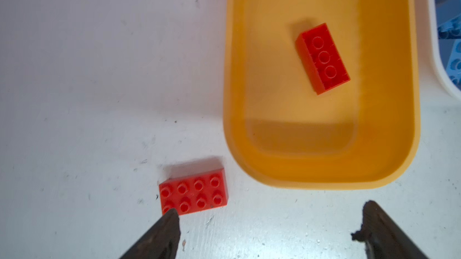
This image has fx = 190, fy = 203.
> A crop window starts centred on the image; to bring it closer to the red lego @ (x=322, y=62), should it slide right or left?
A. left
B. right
B
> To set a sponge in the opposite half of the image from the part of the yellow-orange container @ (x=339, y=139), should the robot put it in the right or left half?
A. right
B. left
B
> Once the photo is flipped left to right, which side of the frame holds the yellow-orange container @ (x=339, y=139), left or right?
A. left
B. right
A
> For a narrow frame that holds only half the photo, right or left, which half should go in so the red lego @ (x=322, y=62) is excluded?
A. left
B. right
A
